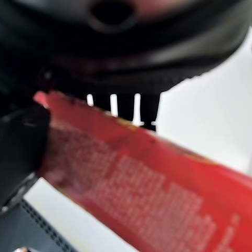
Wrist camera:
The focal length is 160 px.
> Would you say the point at (x=179, y=218) or the point at (x=71, y=122) is farther from the camera?
The point at (x=71, y=122).
> Estimate the camera's range to the point at (x=114, y=223). I need it in mm. No need to be exact.
About 80 millimeters.
> Is the separation between the point at (x=142, y=157) and the camera under 60 millimeters? (Y/N)
N.
> Quick one: depth of the point at (x=101, y=176)? I need it in mm. No need to be exact.
About 84 millimeters.
> please estimate depth for the point at (x=234, y=19)
I need it in mm. No need to be exact.
About 58 millimeters.
> Depth estimate for the point at (x=110, y=228), please. I need it in mm. No need to be exact.
About 81 millimeters.
> The point at (x=142, y=157) to the point at (x=179, y=218), how far? I need it in mm. No need to be exact.
About 31 millimeters.
> Judging from the image, how far is the point at (x=234, y=19) from the point at (x=101, y=176)? I need it in mm. No need to be exact.
About 87 millimeters.
